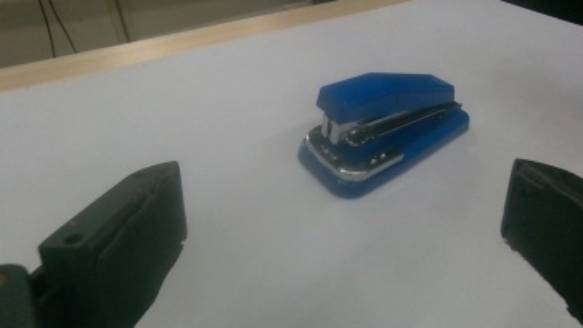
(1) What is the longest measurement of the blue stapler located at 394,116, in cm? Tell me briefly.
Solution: Approximately 12 cm.
